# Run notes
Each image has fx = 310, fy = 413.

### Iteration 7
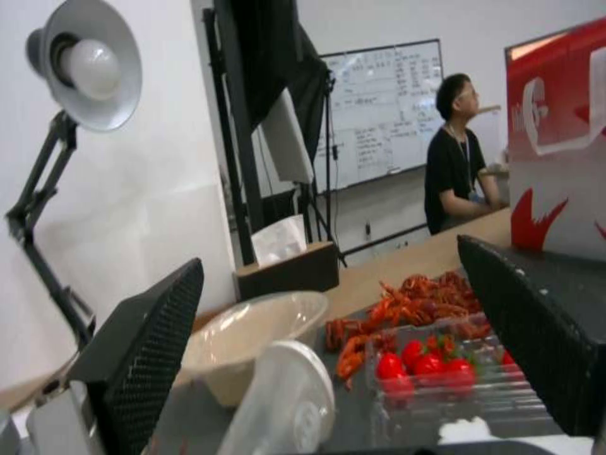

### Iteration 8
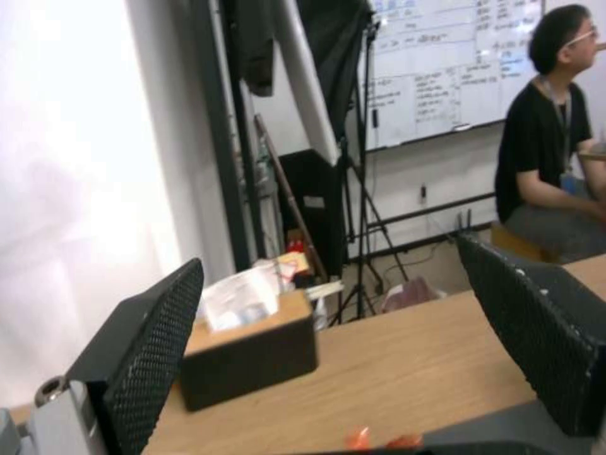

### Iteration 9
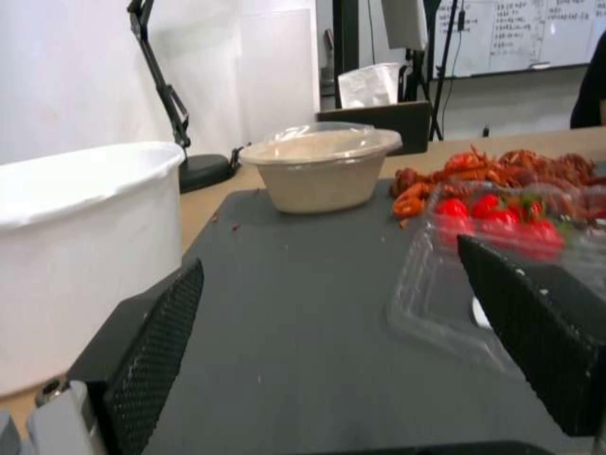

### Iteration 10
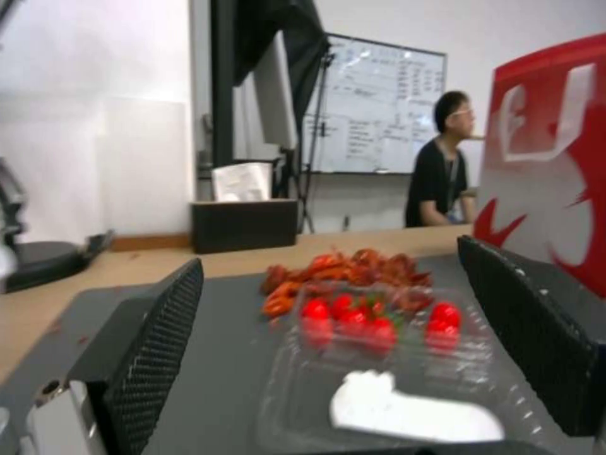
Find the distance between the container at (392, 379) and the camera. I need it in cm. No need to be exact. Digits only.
26

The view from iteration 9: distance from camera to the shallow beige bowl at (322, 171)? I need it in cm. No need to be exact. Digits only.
35

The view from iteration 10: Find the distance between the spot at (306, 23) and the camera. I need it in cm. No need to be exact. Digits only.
134

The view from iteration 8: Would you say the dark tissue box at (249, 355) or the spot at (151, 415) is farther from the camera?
dark tissue box at (249, 355)

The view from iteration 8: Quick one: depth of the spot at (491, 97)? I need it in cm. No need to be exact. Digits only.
235

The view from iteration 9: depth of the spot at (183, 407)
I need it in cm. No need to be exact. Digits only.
17

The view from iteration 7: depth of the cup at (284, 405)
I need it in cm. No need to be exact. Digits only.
25

